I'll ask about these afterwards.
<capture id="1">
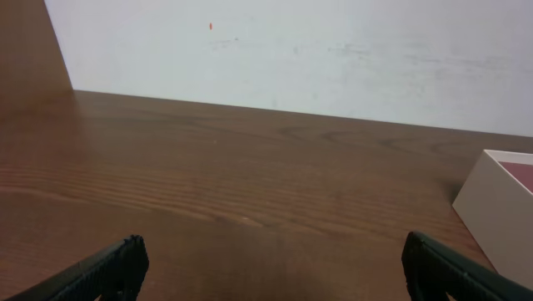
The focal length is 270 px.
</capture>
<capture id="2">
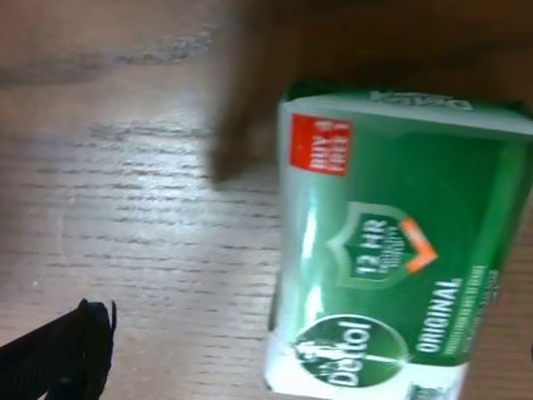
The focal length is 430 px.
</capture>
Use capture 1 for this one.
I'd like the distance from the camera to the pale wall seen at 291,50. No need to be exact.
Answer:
22 in
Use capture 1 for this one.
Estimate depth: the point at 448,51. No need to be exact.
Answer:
21 in
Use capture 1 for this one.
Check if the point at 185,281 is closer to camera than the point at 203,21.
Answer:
yes
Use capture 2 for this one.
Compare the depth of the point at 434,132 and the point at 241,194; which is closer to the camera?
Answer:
the point at 434,132
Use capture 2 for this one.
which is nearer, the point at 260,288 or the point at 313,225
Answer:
the point at 313,225
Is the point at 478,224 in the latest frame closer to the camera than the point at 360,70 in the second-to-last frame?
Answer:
yes
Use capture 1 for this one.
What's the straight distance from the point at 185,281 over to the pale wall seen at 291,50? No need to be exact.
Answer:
18 in
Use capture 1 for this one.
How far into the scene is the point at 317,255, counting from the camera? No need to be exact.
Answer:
12 in
